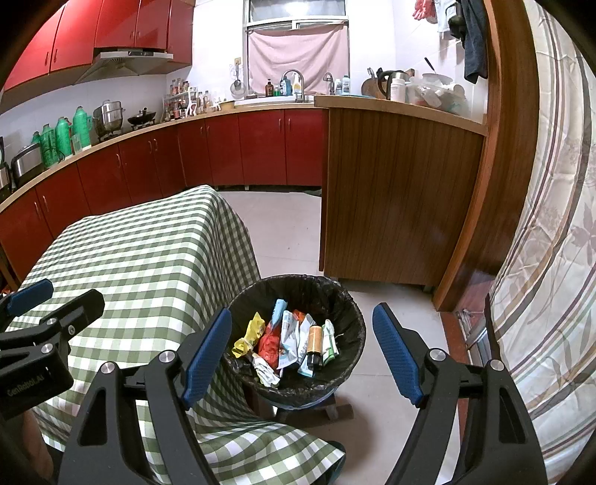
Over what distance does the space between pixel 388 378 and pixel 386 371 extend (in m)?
0.030

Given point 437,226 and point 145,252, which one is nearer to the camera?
point 145,252

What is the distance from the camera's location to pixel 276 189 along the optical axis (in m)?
2.013

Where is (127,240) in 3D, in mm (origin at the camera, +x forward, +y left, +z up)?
(323, 311, 20)

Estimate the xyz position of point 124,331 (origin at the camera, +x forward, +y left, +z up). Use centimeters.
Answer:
(17.6, 18.7, -8.5)

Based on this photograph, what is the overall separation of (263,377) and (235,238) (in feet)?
1.268

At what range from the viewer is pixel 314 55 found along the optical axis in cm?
166.3

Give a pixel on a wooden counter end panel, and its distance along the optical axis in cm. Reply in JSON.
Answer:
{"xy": [395, 194], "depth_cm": 71.1}

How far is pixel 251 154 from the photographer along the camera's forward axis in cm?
177.8

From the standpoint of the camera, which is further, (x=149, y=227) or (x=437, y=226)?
(x=437, y=226)

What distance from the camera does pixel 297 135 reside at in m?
1.639

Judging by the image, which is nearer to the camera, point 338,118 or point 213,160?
point 338,118

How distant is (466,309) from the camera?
82.7cm

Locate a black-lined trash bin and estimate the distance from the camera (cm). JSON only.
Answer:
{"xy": [346, 310], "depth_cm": 37.0}

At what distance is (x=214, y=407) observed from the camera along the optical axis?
0.235 m

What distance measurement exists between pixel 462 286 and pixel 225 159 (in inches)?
77.05

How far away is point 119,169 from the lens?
1154 millimetres

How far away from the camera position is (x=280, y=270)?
113.6cm

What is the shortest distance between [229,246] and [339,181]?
16.17 inches

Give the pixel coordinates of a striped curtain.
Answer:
(551, 261)
